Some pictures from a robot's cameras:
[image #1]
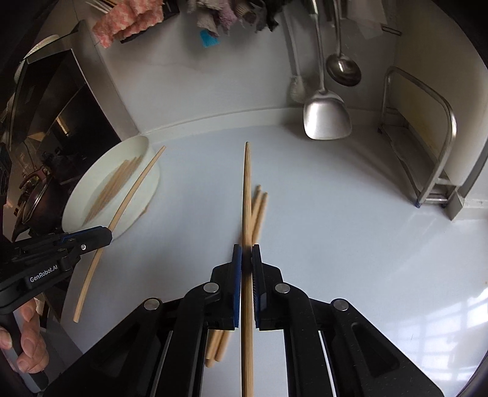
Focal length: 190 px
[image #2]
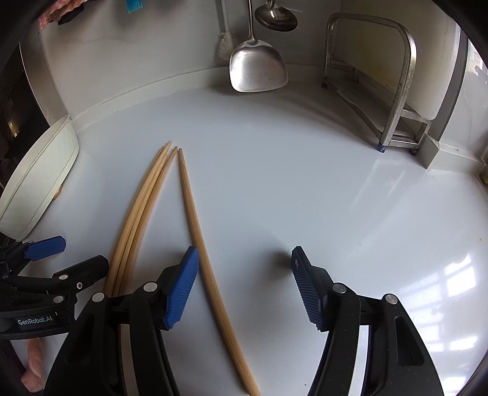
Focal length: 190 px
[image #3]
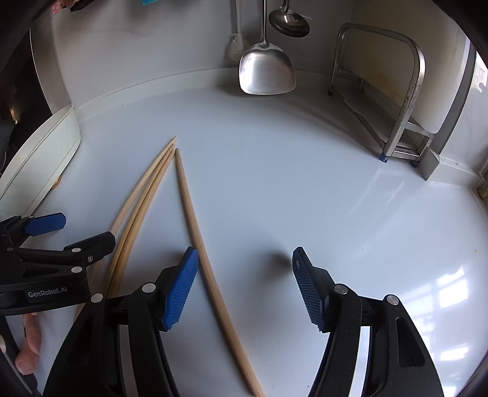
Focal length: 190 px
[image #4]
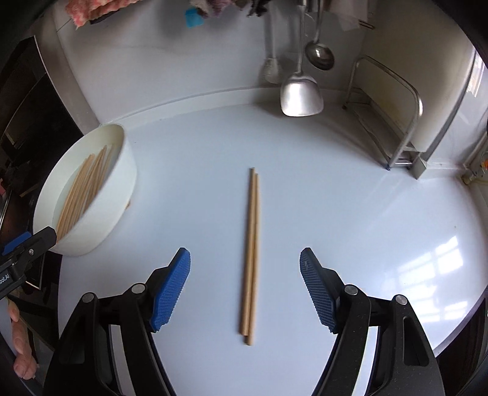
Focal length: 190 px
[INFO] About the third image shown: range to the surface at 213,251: 129 millimetres
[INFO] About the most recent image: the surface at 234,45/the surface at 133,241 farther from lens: the surface at 234,45
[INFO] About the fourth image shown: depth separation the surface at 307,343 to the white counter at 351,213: 78 millimetres
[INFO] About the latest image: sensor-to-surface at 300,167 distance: 289 millimetres
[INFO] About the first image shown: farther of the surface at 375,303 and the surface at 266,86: the surface at 266,86
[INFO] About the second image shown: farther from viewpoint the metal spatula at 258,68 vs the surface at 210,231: the metal spatula at 258,68
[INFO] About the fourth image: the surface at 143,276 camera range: 216 millimetres
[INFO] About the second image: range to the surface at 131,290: 114 millimetres
